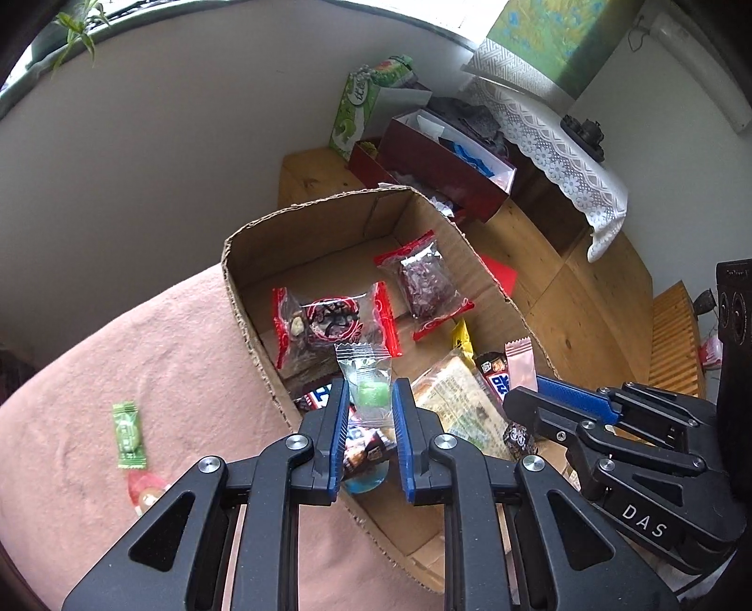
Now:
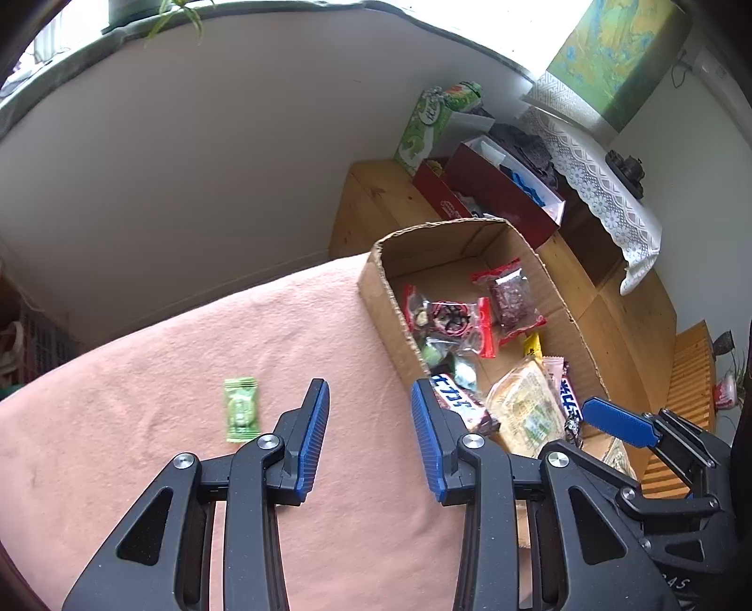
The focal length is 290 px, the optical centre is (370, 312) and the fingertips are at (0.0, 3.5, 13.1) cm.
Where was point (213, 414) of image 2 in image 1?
[107, 440]
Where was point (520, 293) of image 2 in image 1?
[433, 273]
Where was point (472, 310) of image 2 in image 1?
[361, 304]
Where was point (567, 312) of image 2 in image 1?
[501, 290]
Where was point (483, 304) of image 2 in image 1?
[379, 294]
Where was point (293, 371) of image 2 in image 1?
[169, 392]
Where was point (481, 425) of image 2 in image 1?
[367, 451]
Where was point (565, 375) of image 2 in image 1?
[506, 370]
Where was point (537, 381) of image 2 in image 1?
[458, 385]
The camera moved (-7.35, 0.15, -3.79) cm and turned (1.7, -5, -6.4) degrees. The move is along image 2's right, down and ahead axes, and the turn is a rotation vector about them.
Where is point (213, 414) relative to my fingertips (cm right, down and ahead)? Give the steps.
Match in image 1: (107, 440)
Lens distortion: too large to triangulate
Estimated depth ~ 17.8 cm
Right of the camera ~ -11.4 cm
Down from the camera ~ 7.4 cm
From the fingertips = (right, down, depth) - fingertips = (-11.4, 7.4, 17.8) - (0.0, 3.5, 13.1) = (-11.4, 3.9, 4.7) cm
If I closed now, would that point be between the fingertips? no
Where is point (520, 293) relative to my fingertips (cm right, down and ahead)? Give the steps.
Match in image 1: (433, 273)
Lens distortion: too large to triangulate
Estimated depth ~ 24.8 cm
Right of the camera ~ 14.2 cm
Down from the camera ~ -1.8 cm
From the fingertips = (right, down, depth) - fingertips = (14.2, -1.8, 24.8) - (0.0, 3.5, 13.1) = (14.2, -5.3, 11.7) cm
If I closed now, would that point be between the fingertips? no
